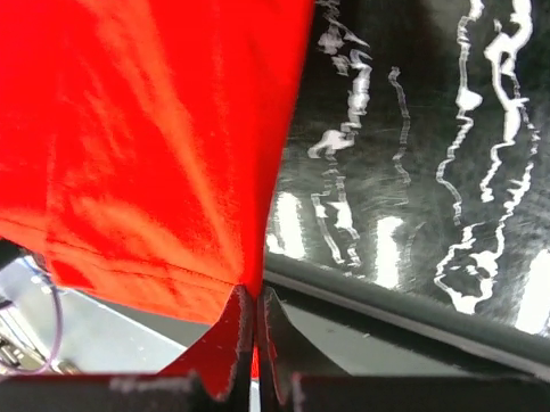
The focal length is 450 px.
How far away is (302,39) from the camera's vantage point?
0.511ft

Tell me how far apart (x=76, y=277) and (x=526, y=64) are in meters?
0.200

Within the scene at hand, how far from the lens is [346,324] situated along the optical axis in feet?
0.855

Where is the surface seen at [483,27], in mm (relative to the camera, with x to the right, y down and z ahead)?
(63, -54, 141)

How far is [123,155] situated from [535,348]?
203 mm

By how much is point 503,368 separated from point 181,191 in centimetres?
17.6

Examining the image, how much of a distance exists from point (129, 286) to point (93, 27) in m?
0.115

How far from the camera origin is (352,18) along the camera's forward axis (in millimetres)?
161

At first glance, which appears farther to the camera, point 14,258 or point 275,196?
point 14,258

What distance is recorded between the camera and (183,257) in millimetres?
185

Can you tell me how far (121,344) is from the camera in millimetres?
538

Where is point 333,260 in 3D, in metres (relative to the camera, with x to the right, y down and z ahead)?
(0.031, 0.029, 0.238)

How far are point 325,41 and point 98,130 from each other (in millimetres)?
108

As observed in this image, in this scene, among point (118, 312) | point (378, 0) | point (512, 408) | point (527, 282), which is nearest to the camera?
point (512, 408)

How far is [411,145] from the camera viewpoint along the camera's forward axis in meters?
0.176

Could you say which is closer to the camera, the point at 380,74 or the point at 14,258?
the point at 380,74

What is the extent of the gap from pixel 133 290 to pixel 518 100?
0.548 ft

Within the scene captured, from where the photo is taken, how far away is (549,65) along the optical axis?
0.136 metres

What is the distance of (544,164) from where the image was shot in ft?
0.500

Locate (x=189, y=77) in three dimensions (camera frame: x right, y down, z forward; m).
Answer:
(-0.033, -0.050, 0.176)

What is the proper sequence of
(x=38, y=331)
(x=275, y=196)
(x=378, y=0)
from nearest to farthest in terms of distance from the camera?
(x=378, y=0), (x=275, y=196), (x=38, y=331)

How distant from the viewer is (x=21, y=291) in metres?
0.684

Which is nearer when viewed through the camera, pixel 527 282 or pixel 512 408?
pixel 512 408
